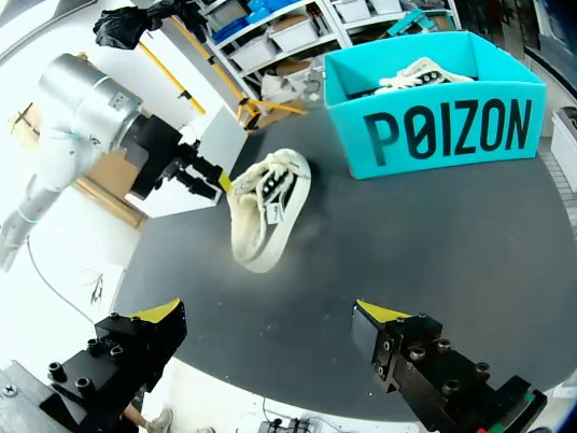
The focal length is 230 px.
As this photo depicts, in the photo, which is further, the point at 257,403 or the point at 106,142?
the point at 257,403

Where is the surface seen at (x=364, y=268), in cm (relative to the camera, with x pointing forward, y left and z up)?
(30.7, -11.0, -7.3)

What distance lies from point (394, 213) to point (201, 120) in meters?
0.66

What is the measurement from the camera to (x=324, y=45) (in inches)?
75.70

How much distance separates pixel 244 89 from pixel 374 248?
2.49 meters

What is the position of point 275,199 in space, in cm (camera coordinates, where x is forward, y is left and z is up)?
(38.5, 2.3, 2.8)

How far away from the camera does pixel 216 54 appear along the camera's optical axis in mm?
1821

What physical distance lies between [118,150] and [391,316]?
14.42 inches

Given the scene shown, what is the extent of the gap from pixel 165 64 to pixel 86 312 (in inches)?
89.89

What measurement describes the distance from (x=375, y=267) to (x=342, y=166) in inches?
8.67

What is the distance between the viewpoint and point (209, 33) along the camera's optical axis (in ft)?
5.36

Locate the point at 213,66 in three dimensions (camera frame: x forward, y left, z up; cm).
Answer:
(166.8, 64.8, 138.6)

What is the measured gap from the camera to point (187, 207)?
2.008 ft

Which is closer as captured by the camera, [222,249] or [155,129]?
[155,129]

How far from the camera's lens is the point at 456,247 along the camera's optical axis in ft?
0.82

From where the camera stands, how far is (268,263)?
1.241ft

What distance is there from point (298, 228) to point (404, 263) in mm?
192

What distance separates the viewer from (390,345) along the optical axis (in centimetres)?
6.9

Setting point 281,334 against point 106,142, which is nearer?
point 106,142

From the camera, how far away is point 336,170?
0.44 m

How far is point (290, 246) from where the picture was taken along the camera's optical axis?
0.39 meters

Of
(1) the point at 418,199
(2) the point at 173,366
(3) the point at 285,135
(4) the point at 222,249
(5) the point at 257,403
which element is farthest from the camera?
(2) the point at 173,366

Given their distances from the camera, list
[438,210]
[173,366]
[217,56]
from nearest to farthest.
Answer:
[438,210], [173,366], [217,56]
